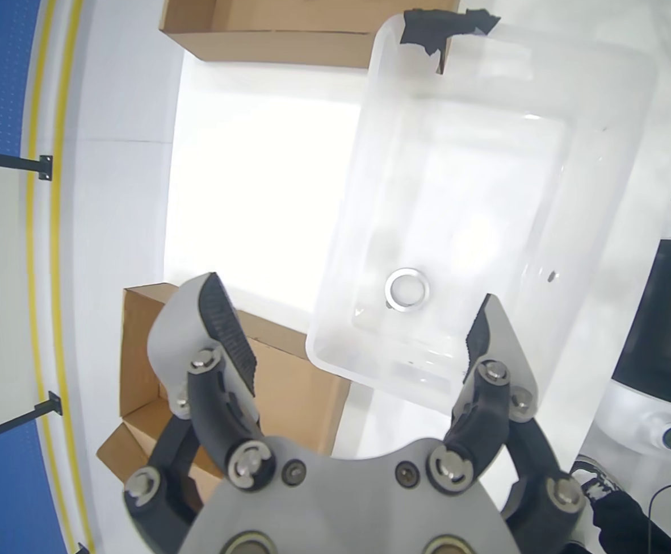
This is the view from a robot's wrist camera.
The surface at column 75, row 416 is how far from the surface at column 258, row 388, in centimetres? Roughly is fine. 182 cm
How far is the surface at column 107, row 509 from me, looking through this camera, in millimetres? 1444 mm
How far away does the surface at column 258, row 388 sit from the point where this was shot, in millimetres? 388 mm
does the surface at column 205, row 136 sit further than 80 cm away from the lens No
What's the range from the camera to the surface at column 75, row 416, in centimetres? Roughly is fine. 142 cm
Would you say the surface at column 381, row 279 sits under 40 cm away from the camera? Yes
